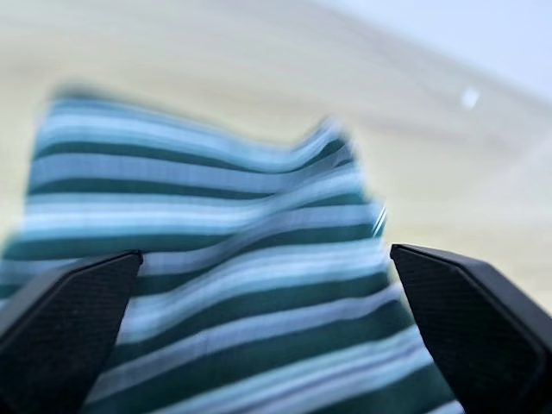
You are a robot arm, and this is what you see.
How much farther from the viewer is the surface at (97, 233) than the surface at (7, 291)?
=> roughly 2.3 centimetres
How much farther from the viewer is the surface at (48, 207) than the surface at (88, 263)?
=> roughly 5.3 centimetres
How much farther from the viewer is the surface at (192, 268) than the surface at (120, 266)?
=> roughly 3.7 centimetres
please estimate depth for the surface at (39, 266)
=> roughly 11.1 centimetres
